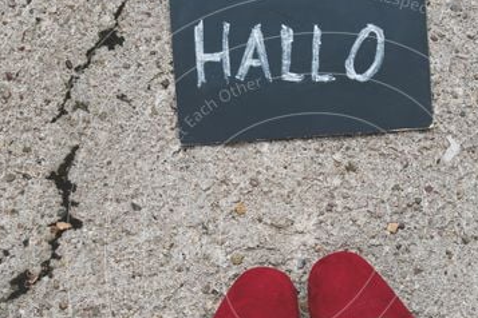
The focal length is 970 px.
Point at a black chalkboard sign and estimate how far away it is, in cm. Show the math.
Location: (300, 46)
Opposite edges: (174, 54), (426, 35)
Apparent size = √((426 − 174)² + (54 − 35)²) = 253 px
Actual size ≈ 21.5 cm
Distance = focal length × actual size ÷ apparent size = 970 × 21.5 ÷ 253 = 82.4 cm
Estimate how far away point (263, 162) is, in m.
0.826
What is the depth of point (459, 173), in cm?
82.9
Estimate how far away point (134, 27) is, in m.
0.825
